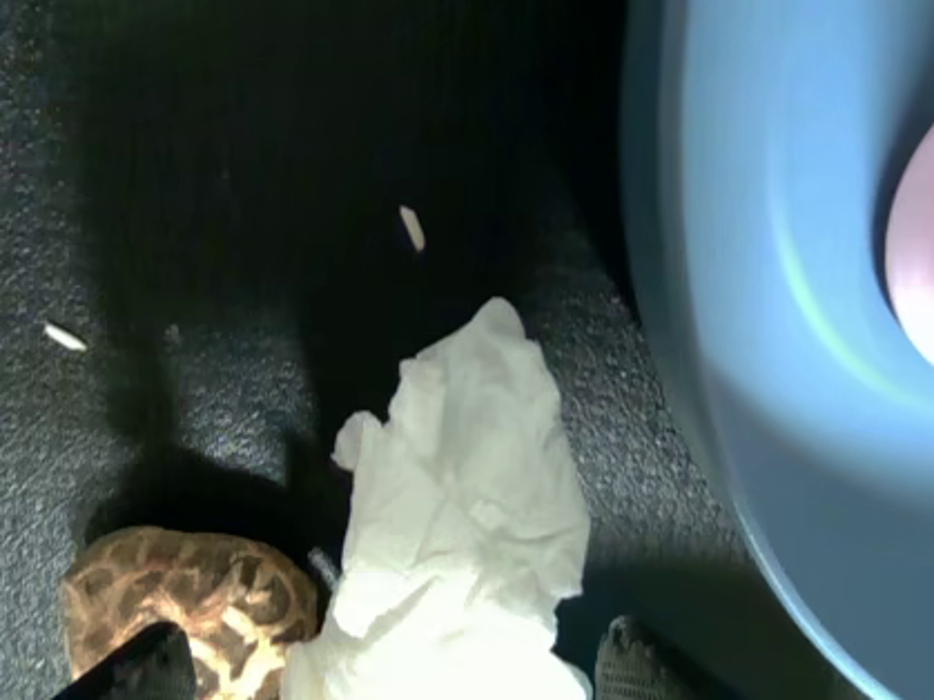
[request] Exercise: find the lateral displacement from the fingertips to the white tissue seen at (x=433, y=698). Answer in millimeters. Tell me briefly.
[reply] Something like 6mm right.
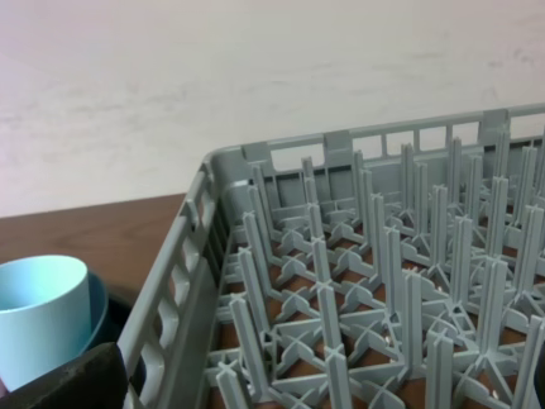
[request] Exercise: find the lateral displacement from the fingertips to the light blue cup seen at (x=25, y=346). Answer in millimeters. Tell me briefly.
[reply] Something like 198mm left.
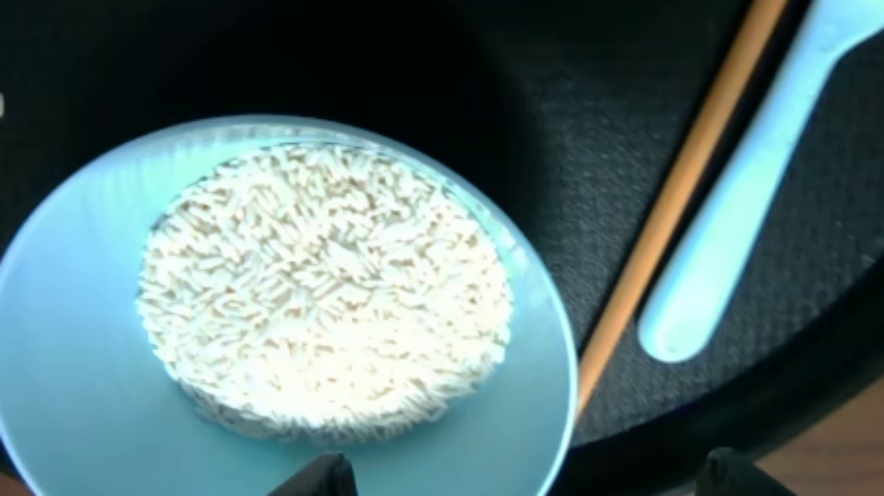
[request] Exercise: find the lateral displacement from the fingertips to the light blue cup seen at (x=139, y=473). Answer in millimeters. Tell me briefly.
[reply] Something like 93mm left.
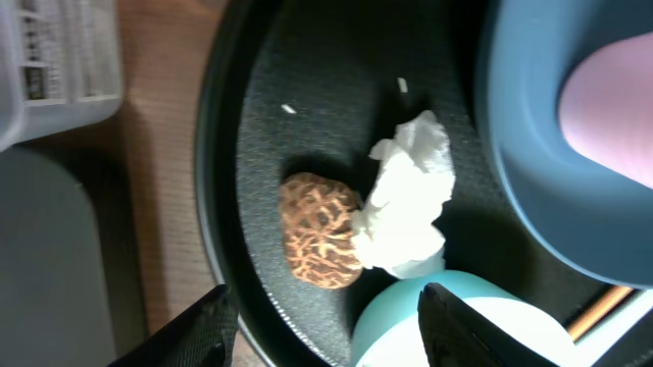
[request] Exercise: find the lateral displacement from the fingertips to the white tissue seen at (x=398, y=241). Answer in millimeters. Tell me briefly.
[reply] Something like 31mm right.
